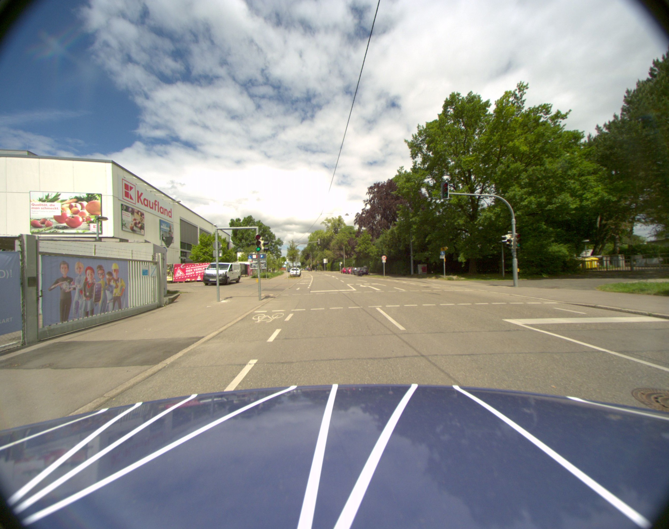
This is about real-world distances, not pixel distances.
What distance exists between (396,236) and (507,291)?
21.9m

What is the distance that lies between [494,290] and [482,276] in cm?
1148

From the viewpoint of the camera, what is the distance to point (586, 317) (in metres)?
7.32

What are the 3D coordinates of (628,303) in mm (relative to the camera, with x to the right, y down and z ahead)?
(10597, 1326, 8509)

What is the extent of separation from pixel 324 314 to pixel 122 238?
2490cm

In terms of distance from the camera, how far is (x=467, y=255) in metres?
23.5

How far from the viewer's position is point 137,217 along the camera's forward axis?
24.8 metres

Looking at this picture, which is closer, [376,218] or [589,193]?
[589,193]

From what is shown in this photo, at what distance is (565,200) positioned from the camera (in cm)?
1633

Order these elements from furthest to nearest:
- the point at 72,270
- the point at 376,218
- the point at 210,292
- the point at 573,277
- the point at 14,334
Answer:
the point at 376,218 > the point at 573,277 > the point at 210,292 > the point at 72,270 > the point at 14,334

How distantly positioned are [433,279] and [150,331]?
78.5ft

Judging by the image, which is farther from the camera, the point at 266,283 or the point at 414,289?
the point at 266,283

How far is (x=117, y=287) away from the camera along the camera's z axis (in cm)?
780

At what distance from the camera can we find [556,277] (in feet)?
67.2

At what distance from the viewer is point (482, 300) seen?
1090cm

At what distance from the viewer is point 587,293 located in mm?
11087

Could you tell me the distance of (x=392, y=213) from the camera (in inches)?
1844

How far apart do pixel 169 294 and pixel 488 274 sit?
28.8m

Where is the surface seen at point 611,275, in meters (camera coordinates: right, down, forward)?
(22.48, 0.69, 19.16)

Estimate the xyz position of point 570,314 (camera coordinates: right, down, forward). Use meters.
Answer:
(7.68, 1.54, 7.68)

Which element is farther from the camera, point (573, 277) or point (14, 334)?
point (573, 277)

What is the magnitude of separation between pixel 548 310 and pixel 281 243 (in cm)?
7321

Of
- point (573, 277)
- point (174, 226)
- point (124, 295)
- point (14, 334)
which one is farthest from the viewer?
point (174, 226)
